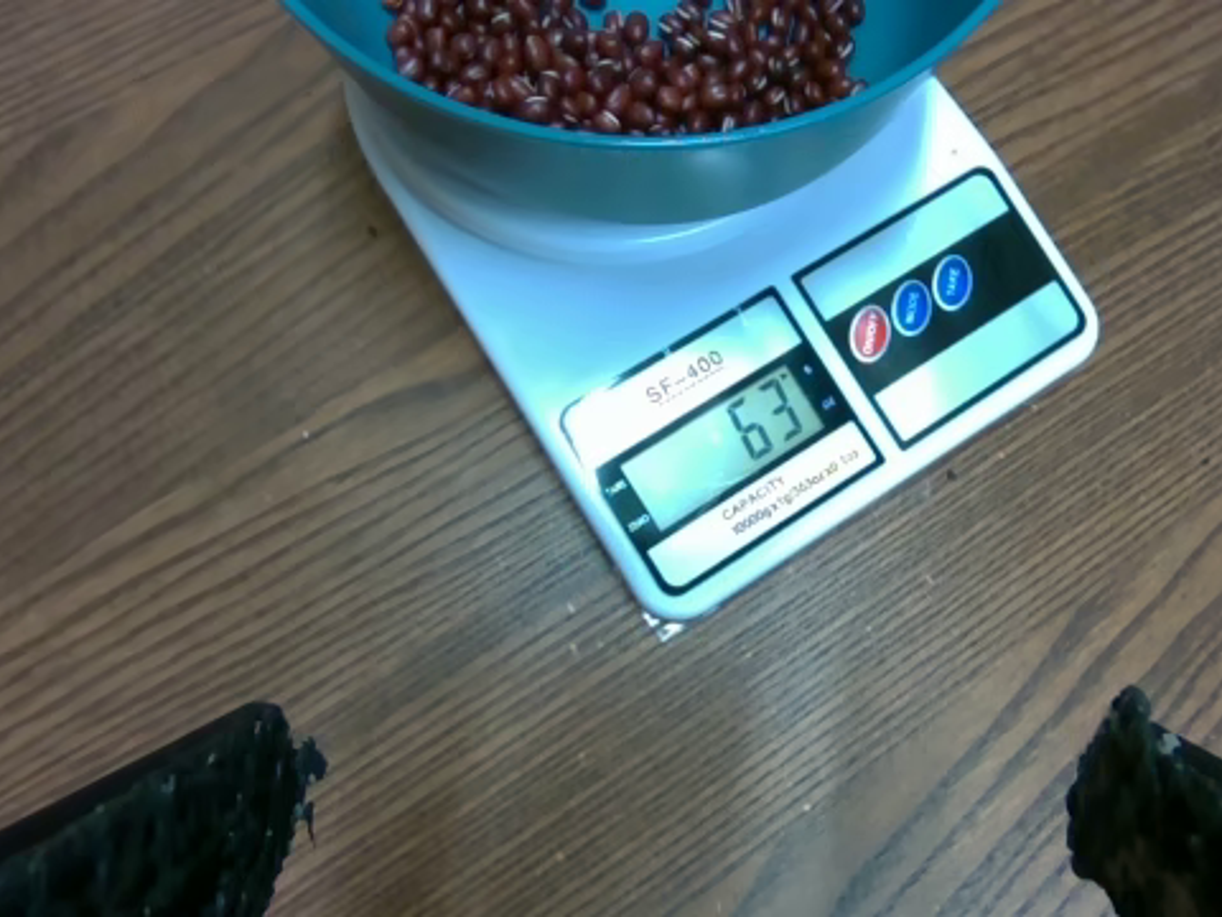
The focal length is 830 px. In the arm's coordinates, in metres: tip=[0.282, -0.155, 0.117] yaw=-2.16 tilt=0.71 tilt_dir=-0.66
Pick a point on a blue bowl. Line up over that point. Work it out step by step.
Blue bowl: at (632, 179)
Spot straight below the gripper: (674, 709)
Offset right in the picture ≈ -0.011 m
Offset up in the picture ≈ 0.099 m
Picture right, in the arm's axes = (cos(yaw), sin(yaw)) = (cos(-2.16), sin(-2.16)) = (-0.556, -0.831)
Picture up, in the arm's axes = (-sin(yaw), cos(yaw)) = (0.831, -0.556)
Move = offset right × picture right + offset up × picture up = -0.011 × (-0.556, -0.831) + 0.099 × (0.831, -0.556) = (0.088, -0.046) m
Target = tip + move = (0.282, -0.155) + (0.088, -0.046) = (0.370, -0.201) m
Distance to move = √(0.088² + (-0.046)²) = 0.099 m
Lined up already (within 0.02 m)? 0.099 ≥ 0.02, so no
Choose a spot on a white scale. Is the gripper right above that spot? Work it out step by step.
White scale: at (749, 357)
Spot straight below the gripper: (674, 709)
Offset right in the picture ≈ 0.019 m
Offset up in the picture ≈ 0.091 m
Picture right, in the arm's axes = (cos(yaw), sin(yaw)) = (cos(-2.16), sin(-2.16)) = (-0.556, -0.831)
Picture up, in the arm's axes = (-sin(yaw), cos(yaw)) = (0.831, -0.556)
Move = offset right × picture right + offset up × picture up = 0.019 × (-0.556, -0.831) + 0.091 × (0.831, -0.556) = (0.065, -0.066) m
Target = tip + move = (0.282, -0.155) + (0.065, -0.066) = (0.347, -0.221) m
Distance to move = √(0.065² + (-0.066)²) = 0.093 m
Lined up (within 0.02 m)? 0.093 ≥ 0.02, so no
